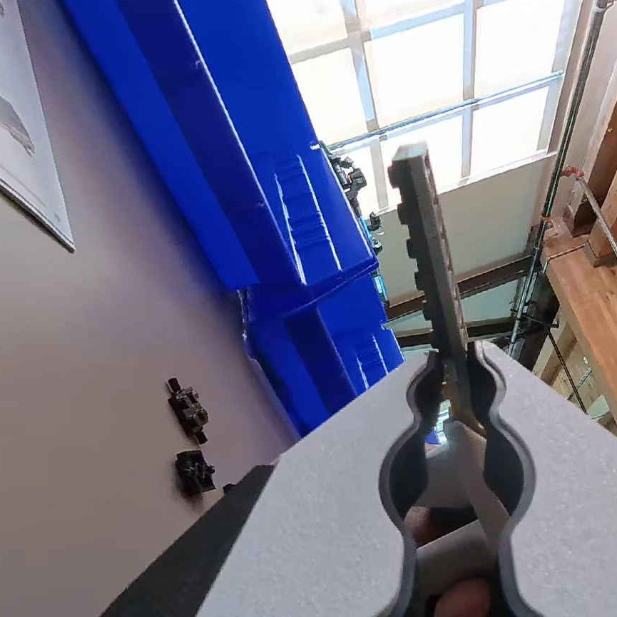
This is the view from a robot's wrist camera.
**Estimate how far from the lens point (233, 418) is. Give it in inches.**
It's roughly 12.2 inches from the lens.

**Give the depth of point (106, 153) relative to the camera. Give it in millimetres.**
Roughly 311 millimetres.

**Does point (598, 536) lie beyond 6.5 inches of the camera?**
No.

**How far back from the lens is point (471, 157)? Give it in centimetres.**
Estimated at 461.4 centimetres.

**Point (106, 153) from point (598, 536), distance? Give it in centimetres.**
Just about 28.9 centimetres.

